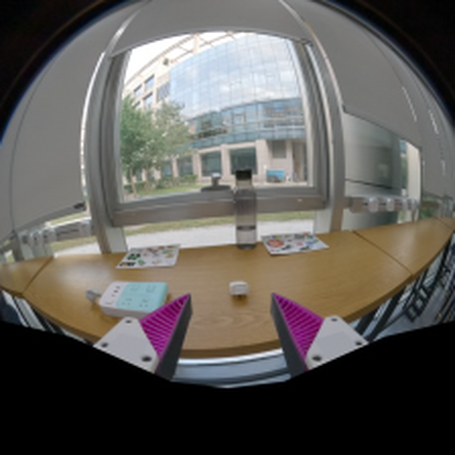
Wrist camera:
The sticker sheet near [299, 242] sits 57.6 cm from the camera.
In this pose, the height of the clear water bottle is 23.4 cm.
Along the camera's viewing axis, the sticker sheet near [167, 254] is 56.3 cm out.
